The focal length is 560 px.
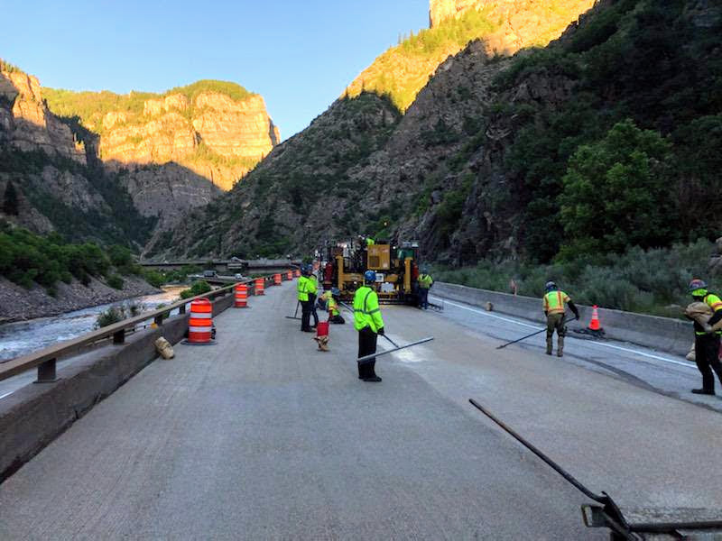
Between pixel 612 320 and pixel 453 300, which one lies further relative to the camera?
pixel 453 300

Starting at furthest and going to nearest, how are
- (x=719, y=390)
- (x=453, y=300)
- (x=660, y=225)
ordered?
(x=453, y=300)
(x=660, y=225)
(x=719, y=390)

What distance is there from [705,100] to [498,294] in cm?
1849

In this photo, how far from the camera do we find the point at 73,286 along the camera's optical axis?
50188 millimetres

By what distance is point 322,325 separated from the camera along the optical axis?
1200 cm

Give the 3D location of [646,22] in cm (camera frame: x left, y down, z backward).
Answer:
(-1991, -1727, -3906)

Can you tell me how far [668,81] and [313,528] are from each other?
128ft

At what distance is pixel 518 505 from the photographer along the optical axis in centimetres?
404

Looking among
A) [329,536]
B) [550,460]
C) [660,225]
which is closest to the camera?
[329,536]

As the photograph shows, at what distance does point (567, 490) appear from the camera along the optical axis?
4.31m

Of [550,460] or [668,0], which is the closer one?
[550,460]

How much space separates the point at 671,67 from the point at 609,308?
26.9 m

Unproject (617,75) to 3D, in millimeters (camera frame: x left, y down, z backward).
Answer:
(-18058, -13742, -39406)

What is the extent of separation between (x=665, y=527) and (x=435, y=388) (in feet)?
17.0

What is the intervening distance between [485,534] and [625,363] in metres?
8.29

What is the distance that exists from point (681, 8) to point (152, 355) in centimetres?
4327

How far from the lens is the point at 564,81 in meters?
43.6

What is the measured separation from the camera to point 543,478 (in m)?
4.58

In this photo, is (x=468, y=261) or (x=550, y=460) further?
(x=468, y=261)

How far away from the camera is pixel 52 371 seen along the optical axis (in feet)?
19.8

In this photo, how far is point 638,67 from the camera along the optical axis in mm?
37438

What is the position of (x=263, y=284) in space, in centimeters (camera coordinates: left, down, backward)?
(630, 90, -3603)

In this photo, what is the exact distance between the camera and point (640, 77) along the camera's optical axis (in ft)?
121
